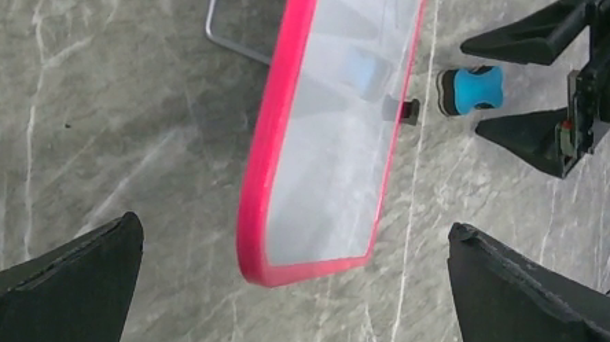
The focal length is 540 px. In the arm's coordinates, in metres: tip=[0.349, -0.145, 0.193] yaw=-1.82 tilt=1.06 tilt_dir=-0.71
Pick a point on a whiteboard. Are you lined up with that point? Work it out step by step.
Whiteboard: pixel (283, 227)
Where the gripper would land, going straight down: (289, 231)
Error right in the image ≈ -0.003 m
Error up in the image ≈ 0.001 m
Image right, in the arm's axes = (cos(yaw), sin(yaw)) = (cos(-1.82), sin(-1.82)) = (-0.247, -0.969)
Image up, in the arm's axes = (-sin(yaw), cos(yaw)) = (0.969, -0.247)
Move = error right · image right + error up · image up = -0.003 · (-0.247, -0.969) + 0.001 · (0.969, -0.247) = (0.002, 0.003) m
Target = tip + move = (0.349, -0.145) + (0.002, 0.003) = (0.351, -0.142) m
Distance to move = √(0.002² + 0.003²) = 0.004 m
Lined up (within 0.02 m)? 0.004 < 0.02, so yes
